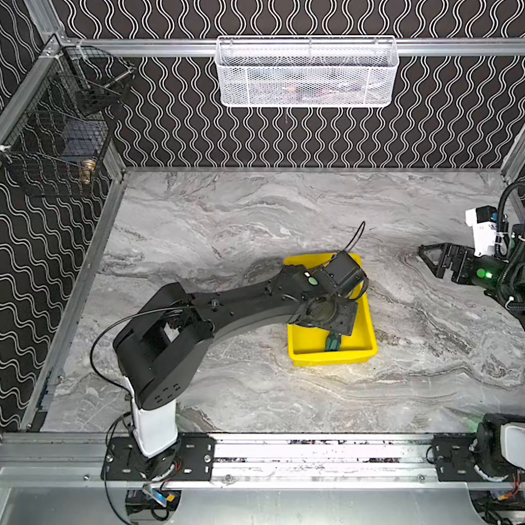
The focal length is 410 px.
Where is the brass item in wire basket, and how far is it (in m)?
(85, 170), 0.836 m
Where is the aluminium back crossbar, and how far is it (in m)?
(69, 45), 0.929 m
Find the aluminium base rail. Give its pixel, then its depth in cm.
(22, 461), 77.2 cm
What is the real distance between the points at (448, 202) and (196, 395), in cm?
82.0
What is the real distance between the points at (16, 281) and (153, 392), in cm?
52.8
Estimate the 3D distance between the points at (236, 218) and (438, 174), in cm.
61.0
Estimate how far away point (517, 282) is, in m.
0.629
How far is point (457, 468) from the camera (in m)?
0.745
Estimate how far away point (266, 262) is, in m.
1.029
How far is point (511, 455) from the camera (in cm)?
62.9
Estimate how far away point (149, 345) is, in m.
0.493
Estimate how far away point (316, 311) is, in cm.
64.4
